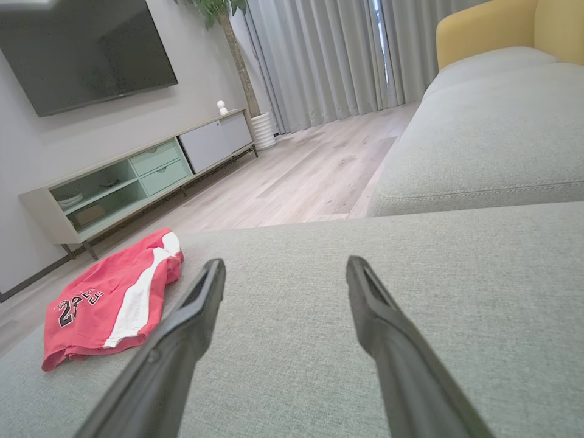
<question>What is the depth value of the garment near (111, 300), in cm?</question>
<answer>Roughly 34.1 cm</answer>
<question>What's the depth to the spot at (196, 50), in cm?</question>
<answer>Roughly 300.6 cm</answer>
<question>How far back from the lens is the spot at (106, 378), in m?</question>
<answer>Roughly 0.262 m</answer>
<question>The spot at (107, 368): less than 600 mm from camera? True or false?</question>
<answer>True</answer>
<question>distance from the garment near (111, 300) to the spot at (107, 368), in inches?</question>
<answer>Roughly 3.6 in</answer>
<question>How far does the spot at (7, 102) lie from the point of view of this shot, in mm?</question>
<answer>Roughly 1713 mm</answer>
